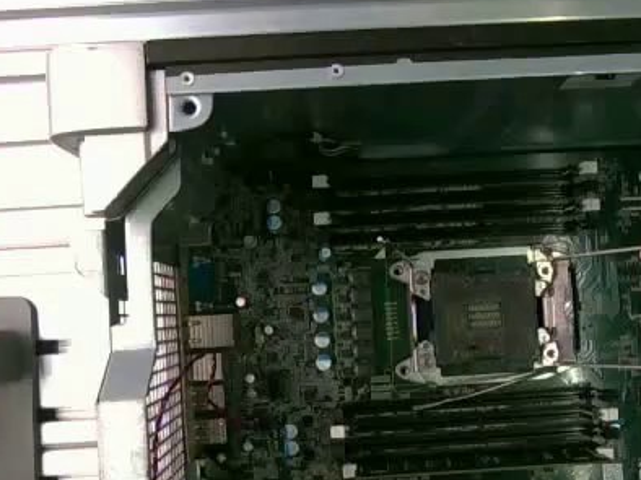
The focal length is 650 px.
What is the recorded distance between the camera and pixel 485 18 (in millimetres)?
394

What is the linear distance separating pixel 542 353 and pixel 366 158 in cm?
14.7

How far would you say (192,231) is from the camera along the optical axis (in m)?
0.338

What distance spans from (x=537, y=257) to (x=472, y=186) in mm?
55

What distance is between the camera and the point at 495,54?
0.726 ft

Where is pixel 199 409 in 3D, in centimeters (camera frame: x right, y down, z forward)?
(-6.5, 9.0, 34.0)

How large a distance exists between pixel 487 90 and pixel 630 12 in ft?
0.705

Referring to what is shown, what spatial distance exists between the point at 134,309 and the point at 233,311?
0.135 m

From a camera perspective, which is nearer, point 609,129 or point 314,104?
point 314,104

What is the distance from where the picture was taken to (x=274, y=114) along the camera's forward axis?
0.263 meters

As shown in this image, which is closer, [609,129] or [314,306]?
[609,129]

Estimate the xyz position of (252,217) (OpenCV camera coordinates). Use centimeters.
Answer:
(-3.8, -1.2, 36.8)

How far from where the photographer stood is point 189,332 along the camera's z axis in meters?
0.331

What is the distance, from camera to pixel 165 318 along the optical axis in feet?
0.966

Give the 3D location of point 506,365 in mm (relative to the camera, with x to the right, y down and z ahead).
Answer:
(105, 70, 354)

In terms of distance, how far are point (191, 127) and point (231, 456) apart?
0.666 feet

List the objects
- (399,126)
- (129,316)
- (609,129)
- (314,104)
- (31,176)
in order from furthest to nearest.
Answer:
(31,176)
(609,129)
(399,126)
(314,104)
(129,316)

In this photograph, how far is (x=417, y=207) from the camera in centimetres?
36.5

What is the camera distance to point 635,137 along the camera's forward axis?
1.150ft

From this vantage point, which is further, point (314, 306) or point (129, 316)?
point (314, 306)

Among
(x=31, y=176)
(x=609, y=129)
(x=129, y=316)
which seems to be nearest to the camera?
(x=129, y=316)

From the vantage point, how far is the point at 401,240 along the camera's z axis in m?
0.364
